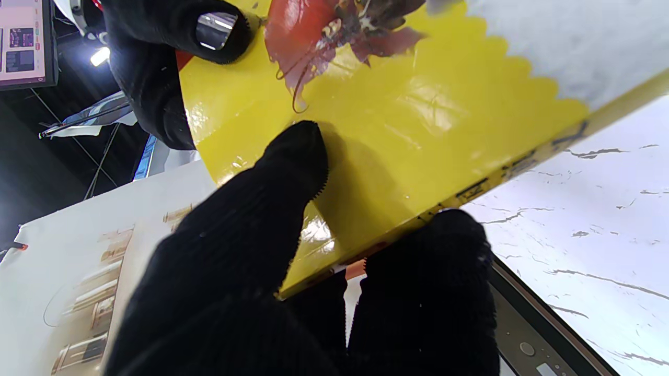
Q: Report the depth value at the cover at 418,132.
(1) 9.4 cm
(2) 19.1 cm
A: (1)
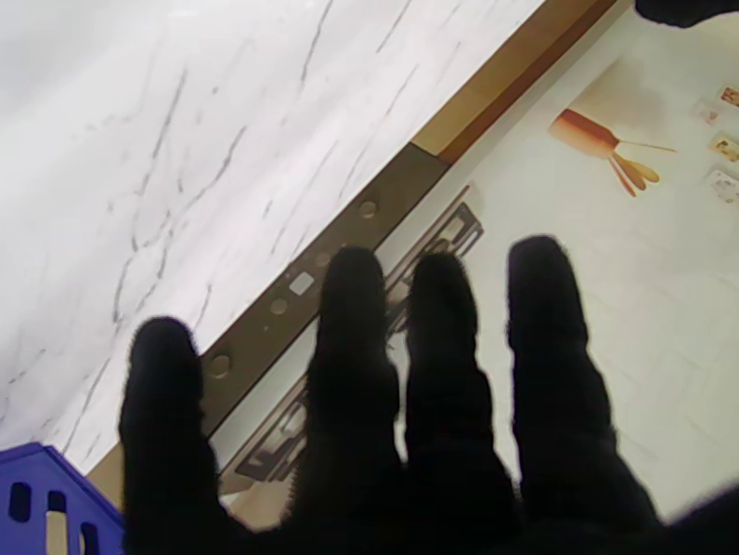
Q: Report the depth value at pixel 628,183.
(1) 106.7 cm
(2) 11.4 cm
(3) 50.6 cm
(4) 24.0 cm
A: (3)
